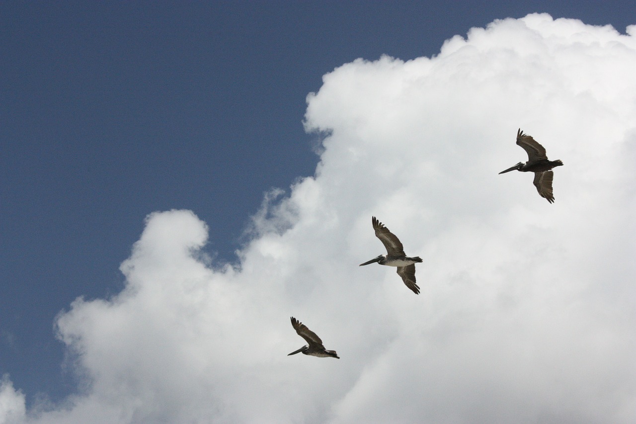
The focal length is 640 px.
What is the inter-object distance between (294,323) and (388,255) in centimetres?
777

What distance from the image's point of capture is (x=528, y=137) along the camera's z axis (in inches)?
1640

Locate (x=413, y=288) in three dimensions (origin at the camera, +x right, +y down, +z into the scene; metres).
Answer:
(6.60, 5.25, 44.44)

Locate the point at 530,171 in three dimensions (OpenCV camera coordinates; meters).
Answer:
(14.69, -2.81, 44.41)

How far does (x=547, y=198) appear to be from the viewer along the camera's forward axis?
43938mm

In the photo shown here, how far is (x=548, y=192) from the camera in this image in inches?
1751

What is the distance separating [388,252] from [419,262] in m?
2.80

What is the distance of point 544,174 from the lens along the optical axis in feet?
146

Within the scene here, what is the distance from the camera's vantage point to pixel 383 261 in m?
43.8

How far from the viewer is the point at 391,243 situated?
136 ft

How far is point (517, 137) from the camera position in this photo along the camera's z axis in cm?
4234

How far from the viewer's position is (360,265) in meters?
47.7

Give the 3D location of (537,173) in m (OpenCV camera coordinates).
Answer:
(15.28, -2.69, 44.72)

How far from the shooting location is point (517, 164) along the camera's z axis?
1751 inches
